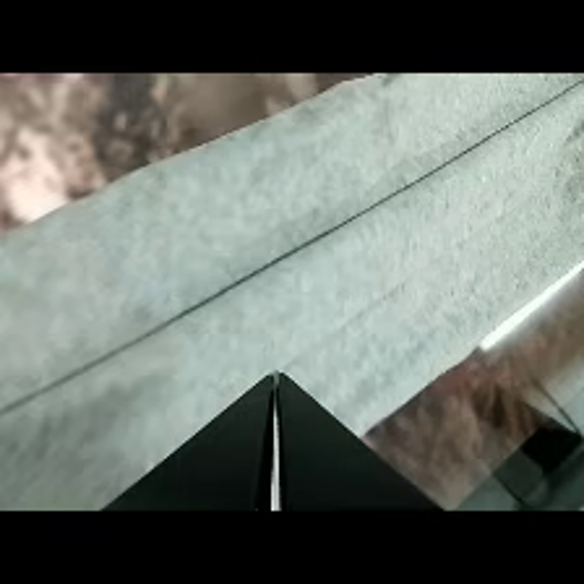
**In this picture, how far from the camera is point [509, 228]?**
Approx. 344 mm.

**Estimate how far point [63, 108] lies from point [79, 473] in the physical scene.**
Approx. 129 mm.

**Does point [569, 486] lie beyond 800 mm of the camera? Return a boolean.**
False

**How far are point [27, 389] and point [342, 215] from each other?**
Approx. 146 mm.

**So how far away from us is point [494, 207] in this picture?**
Approx. 332 mm.

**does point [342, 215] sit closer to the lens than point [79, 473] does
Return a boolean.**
False

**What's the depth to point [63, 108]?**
Approx. 202 mm.

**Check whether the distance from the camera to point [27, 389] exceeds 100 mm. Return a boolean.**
True

